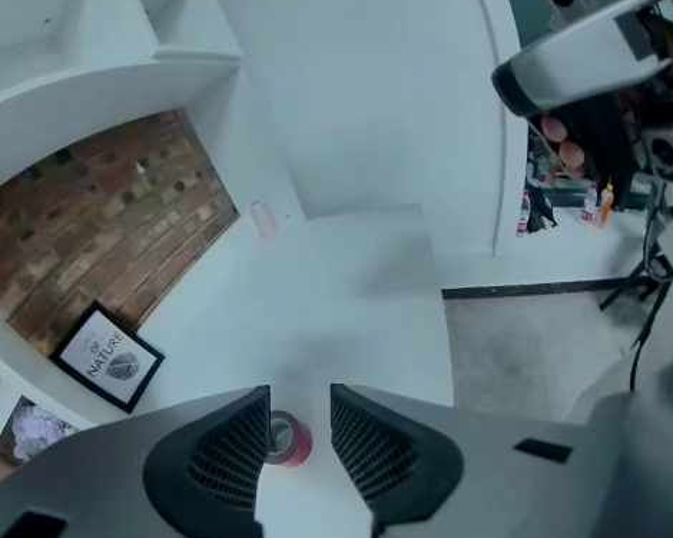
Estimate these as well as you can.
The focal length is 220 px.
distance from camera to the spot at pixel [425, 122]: 70.8 centimetres
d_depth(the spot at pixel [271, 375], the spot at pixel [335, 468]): 11.4 centimetres
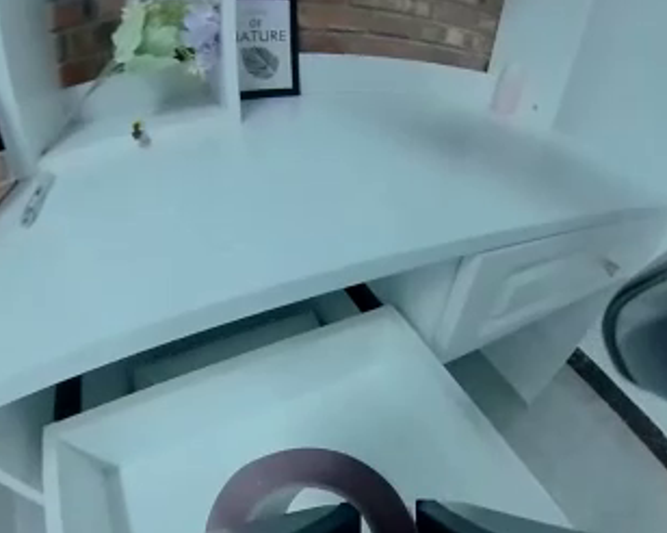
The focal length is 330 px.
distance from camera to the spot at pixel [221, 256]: 18.6 centimetres
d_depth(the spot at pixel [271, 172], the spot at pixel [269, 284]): 12.6 centimetres
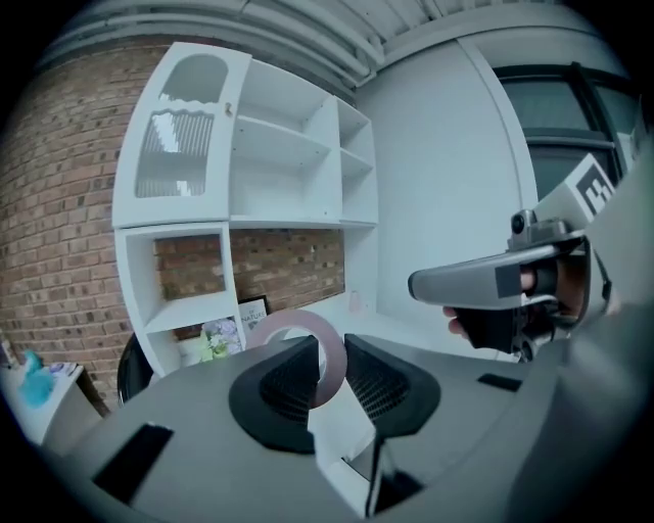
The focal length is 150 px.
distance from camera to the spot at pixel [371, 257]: 85.9 centimetres
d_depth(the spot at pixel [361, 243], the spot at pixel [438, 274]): 80.4 centimetres
